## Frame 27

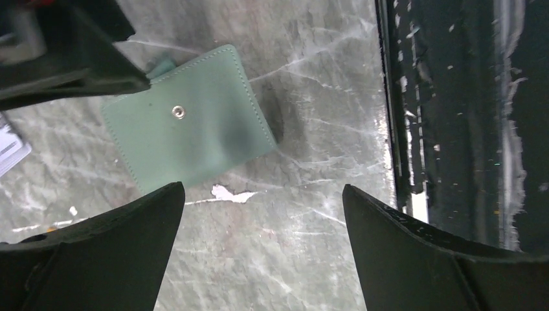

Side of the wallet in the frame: left.
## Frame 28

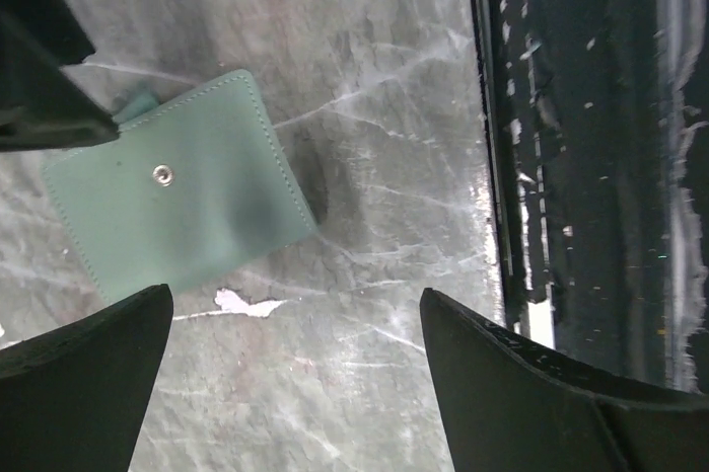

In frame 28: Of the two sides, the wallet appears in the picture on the left.
